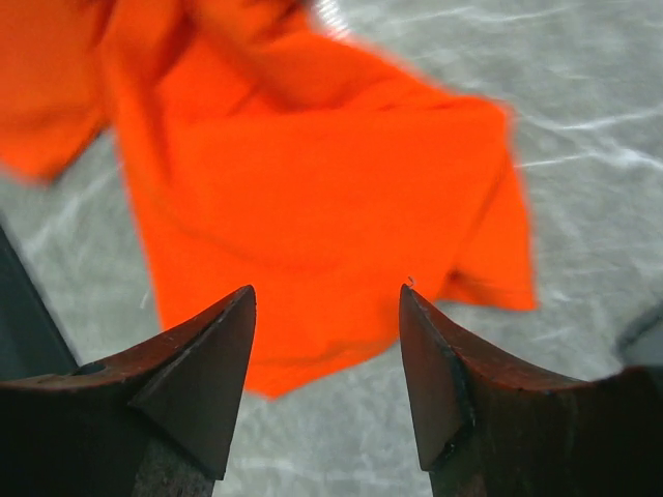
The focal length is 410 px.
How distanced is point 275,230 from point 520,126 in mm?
180

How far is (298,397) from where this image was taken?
0.310 m

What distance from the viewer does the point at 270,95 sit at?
272 mm

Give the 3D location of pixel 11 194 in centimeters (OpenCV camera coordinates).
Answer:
(-25.1, -4.0, 30.9)

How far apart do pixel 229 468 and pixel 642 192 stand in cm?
36.7

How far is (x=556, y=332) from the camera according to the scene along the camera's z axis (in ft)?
0.951

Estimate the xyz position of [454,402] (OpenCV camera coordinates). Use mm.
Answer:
(21, 29, 75)

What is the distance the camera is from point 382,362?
0.302m

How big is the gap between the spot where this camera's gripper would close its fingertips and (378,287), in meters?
0.121

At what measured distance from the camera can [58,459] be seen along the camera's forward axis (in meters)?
0.052

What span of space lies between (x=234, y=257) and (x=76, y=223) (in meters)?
0.139

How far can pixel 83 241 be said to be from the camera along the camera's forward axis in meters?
0.309

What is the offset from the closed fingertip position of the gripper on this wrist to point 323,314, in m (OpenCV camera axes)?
(-0.005, 0.027, 0.124)

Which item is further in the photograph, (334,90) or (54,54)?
(54,54)

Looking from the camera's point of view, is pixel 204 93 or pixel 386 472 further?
pixel 386 472

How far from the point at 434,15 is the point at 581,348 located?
25.5 cm

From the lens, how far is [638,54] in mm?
265

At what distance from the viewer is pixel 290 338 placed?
279mm

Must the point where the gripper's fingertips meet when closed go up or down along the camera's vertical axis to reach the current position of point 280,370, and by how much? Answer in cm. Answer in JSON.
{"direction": "down", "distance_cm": 6.9}

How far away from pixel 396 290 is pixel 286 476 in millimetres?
181

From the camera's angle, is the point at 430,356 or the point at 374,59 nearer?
the point at 430,356

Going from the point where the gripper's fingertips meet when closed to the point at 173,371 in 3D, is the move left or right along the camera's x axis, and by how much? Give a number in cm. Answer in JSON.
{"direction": "left", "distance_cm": 2.7}

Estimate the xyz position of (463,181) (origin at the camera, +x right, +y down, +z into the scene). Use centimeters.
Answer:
(7.7, -4.0, 25.1)

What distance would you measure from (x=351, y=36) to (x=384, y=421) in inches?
10.99

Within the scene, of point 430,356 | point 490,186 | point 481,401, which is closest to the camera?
point 481,401

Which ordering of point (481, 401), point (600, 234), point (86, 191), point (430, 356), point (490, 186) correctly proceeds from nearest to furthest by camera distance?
point (481, 401) < point (430, 356) < point (490, 186) < point (600, 234) < point (86, 191)

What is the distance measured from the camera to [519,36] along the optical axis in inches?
10.59
